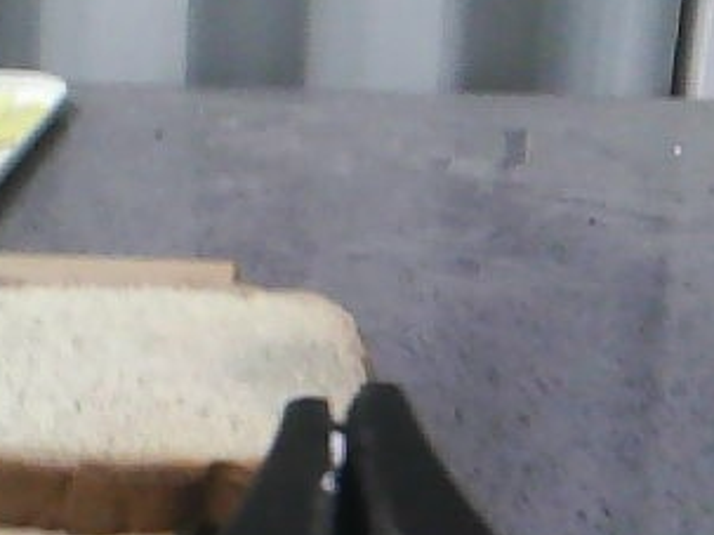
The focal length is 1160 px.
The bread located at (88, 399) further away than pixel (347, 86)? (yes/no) No
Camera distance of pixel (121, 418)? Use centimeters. Pixel (121, 418) lies at roughly 29.6 centimeters from the camera.
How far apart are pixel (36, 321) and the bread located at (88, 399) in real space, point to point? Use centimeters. A string stretched from pixel (36, 321) to the bread located at (88, 399) would measure 5.0 centimeters.
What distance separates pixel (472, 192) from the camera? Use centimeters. Along the camera's viewing axis, pixel (472, 192) is 57.5 centimeters out.
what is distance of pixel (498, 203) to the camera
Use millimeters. Seen from the camera, pixel (498, 203) lies at a depth of 562 millimeters.
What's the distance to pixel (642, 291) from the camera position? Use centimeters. The distance between the lens and pixel (642, 291) is 46.8 centimeters.
